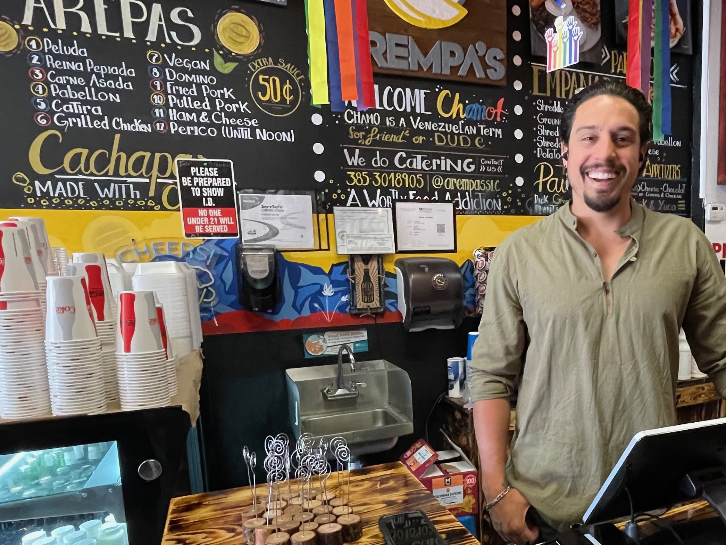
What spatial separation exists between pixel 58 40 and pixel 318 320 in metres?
1.73

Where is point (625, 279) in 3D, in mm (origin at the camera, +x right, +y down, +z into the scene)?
(779, 23, 1382)

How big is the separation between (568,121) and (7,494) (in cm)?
188

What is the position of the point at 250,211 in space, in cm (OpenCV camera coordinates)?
(-57, -30, 236)

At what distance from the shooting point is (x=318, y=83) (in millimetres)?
2117

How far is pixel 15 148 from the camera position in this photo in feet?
6.67

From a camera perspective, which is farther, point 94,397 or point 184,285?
point 184,285

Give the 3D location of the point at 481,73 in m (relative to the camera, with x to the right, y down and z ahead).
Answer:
(0.67, -1.12, 2.70)

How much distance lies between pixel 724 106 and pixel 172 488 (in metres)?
3.86

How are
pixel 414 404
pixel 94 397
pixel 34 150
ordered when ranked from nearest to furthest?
pixel 94 397, pixel 34 150, pixel 414 404

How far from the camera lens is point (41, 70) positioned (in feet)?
6.75

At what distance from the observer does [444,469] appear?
2.32m

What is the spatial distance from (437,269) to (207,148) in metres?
1.32

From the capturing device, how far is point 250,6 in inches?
92.3

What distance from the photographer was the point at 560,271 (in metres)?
1.42

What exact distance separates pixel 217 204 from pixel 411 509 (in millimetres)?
1716

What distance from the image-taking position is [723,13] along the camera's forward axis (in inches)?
123

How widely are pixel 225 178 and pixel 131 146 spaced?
44cm

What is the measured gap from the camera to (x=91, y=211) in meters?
2.13

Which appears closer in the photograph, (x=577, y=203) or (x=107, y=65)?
(x=577, y=203)

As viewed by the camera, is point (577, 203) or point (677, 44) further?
point (677, 44)

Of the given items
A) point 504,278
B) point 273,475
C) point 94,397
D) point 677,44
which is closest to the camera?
point 94,397

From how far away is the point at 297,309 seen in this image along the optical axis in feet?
8.01
